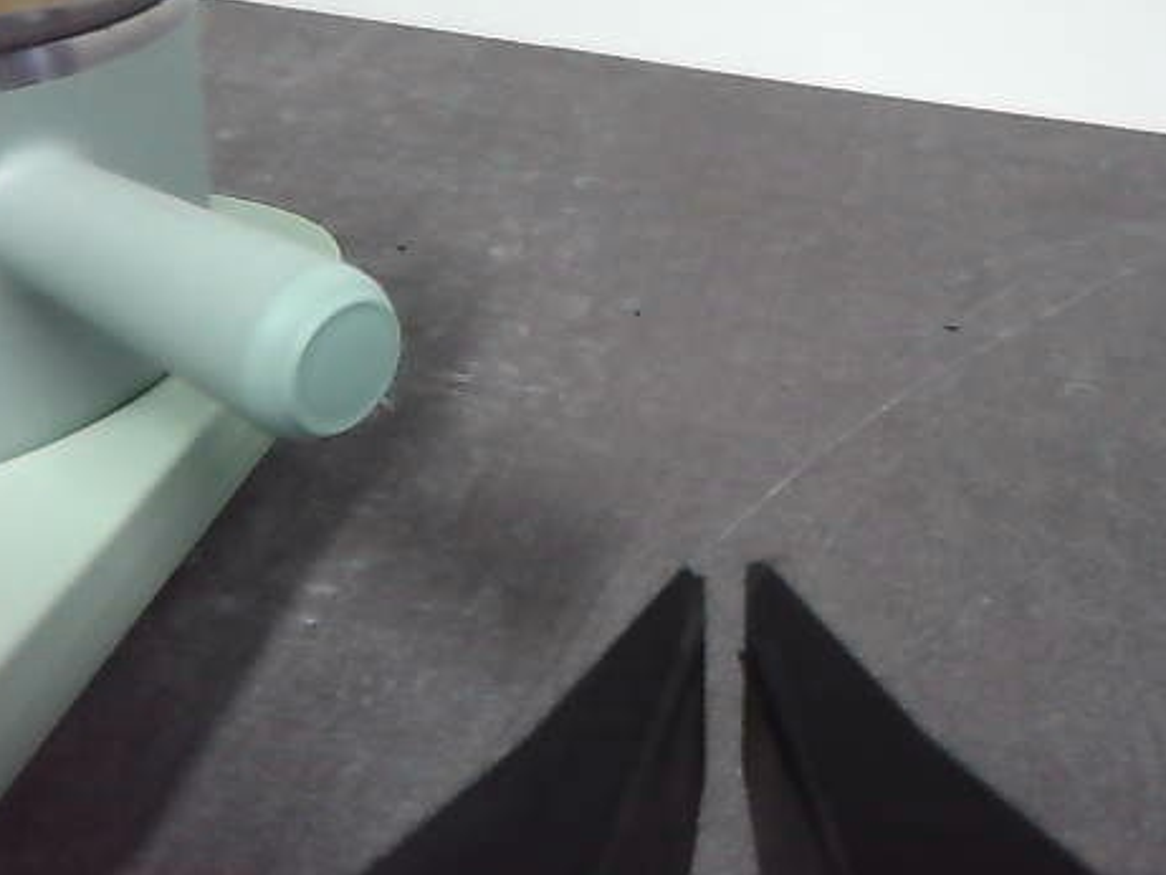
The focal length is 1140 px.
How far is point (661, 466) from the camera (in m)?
0.36
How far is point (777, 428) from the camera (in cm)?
38.7
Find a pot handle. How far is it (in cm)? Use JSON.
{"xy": [271, 324], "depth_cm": 18.7}
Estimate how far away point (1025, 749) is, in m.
0.28
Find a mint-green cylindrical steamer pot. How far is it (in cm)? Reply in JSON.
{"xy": [69, 266], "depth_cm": 21.0}
